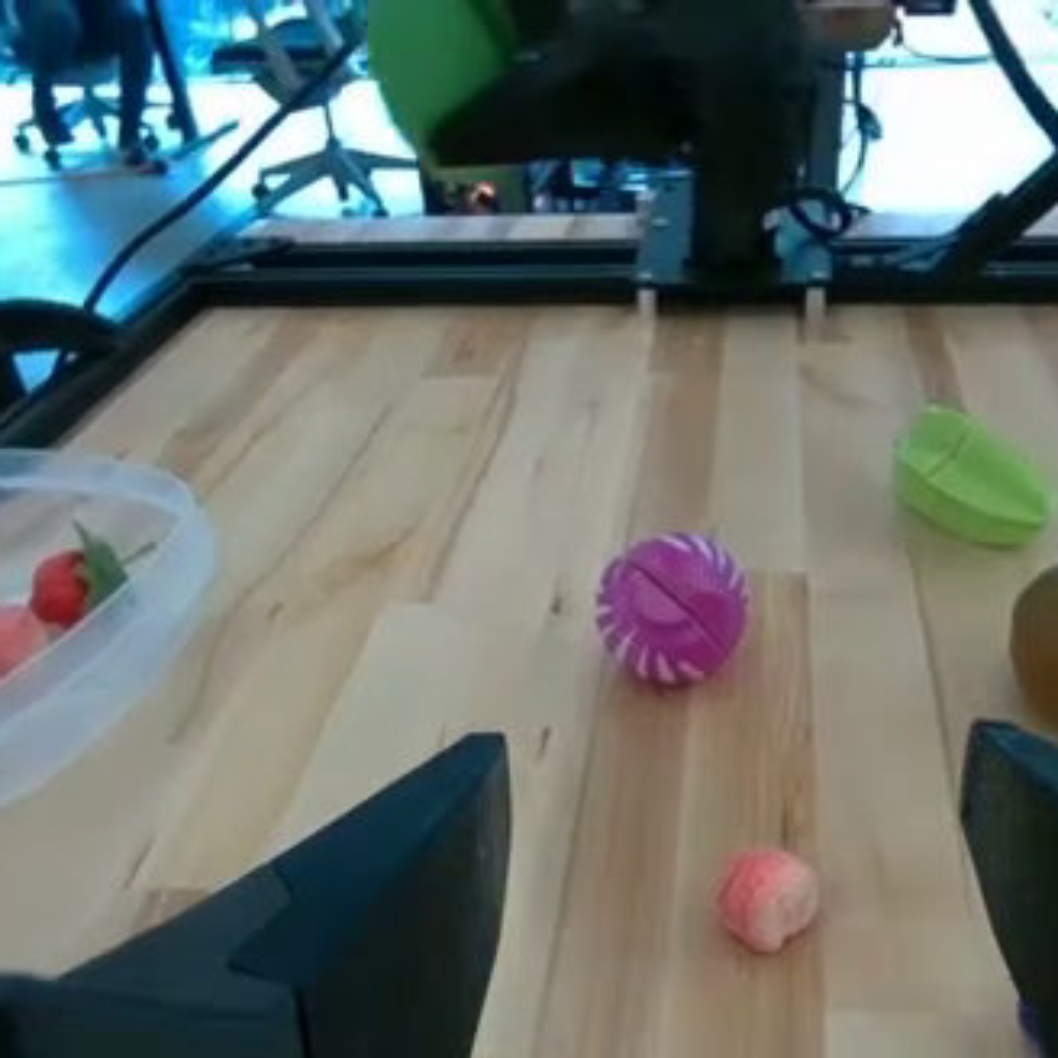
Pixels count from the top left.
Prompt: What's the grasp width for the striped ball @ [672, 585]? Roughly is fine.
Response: 5 cm

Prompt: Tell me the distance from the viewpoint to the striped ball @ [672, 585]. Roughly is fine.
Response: 37 cm

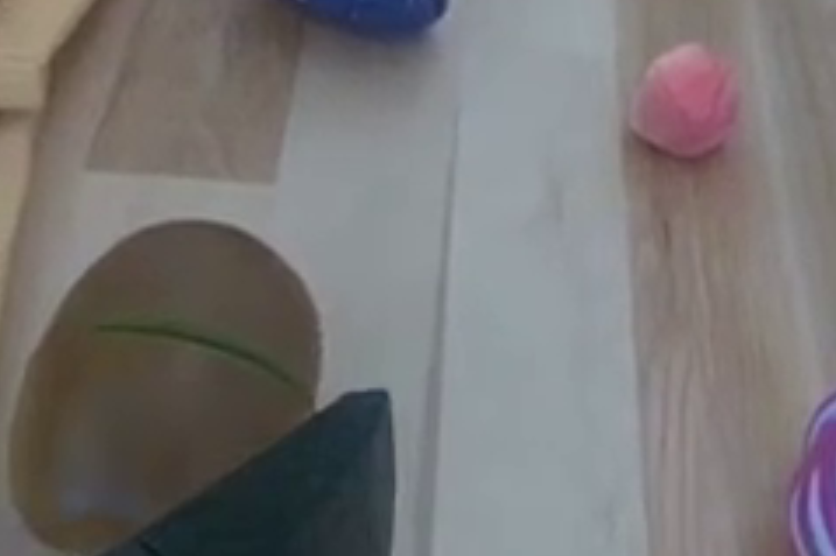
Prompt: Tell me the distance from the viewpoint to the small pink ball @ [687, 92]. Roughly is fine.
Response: 29 cm

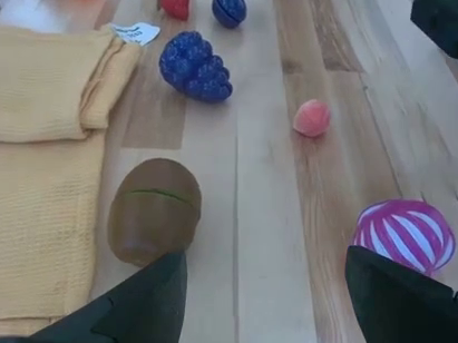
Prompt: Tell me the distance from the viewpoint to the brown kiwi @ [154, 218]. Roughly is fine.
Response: 19 cm

